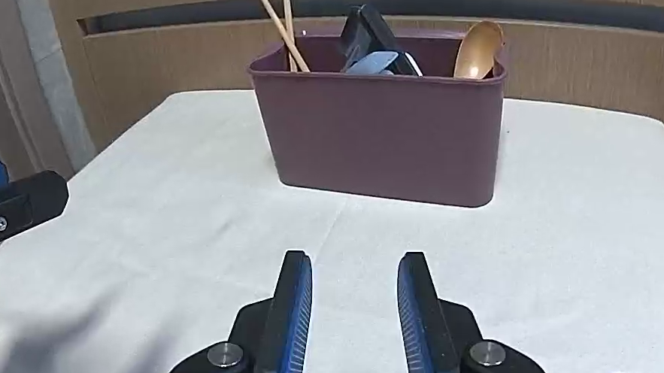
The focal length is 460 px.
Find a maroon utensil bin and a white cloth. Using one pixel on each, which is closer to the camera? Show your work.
Maroon utensil bin: pixel (393, 136), depth ≈ 32.4 cm
White cloth: pixel (589, 265), depth ≈ 26.9 cm
Depths: 26.9 < 32.4
Answer: white cloth
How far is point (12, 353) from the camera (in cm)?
23.6
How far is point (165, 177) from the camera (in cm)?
41.6
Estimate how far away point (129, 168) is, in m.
0.44
